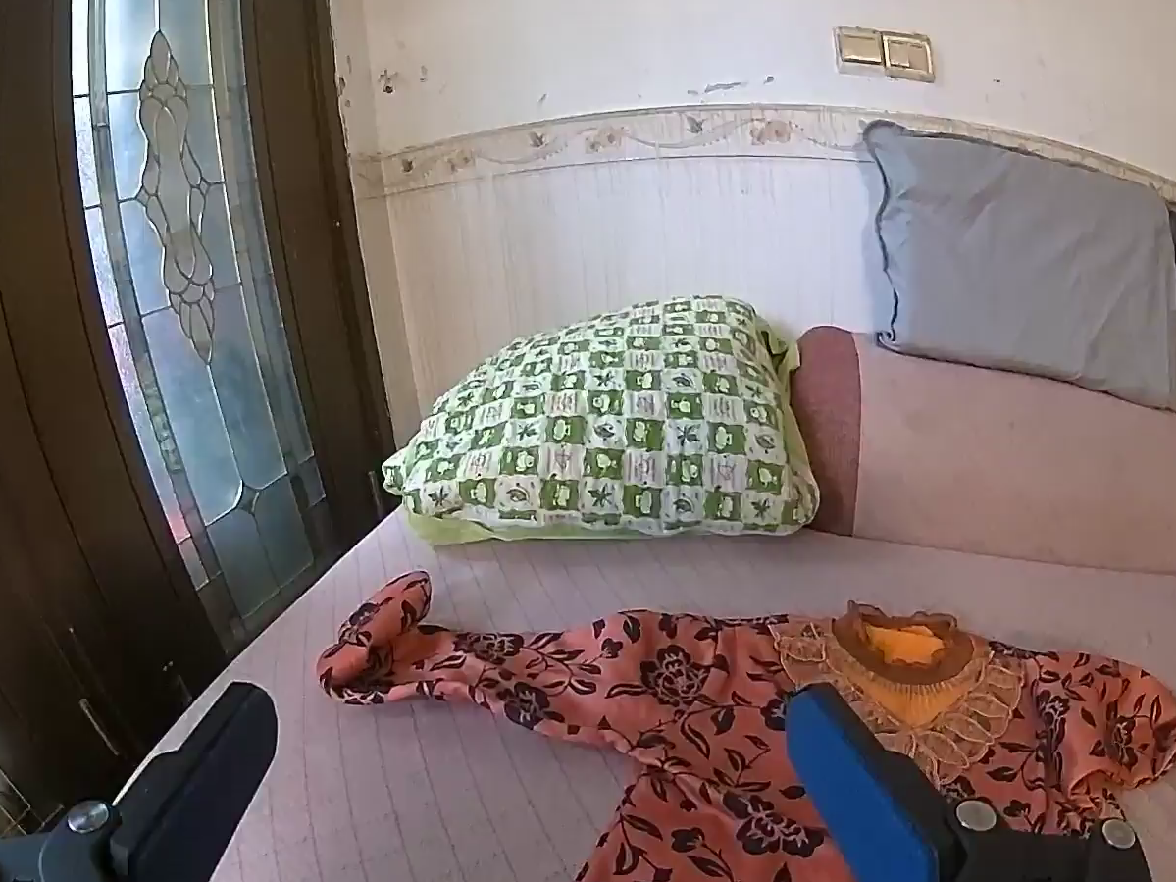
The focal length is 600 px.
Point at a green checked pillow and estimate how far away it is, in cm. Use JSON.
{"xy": [646, 417], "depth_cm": 70.9}
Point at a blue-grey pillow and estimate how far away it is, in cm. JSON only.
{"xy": [990, 217], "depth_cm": 63.1}
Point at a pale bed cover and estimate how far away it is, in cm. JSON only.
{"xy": [407, 846], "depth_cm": 40.5}
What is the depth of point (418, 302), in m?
1.279
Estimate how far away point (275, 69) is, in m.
0.848
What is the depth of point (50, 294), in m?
0.594
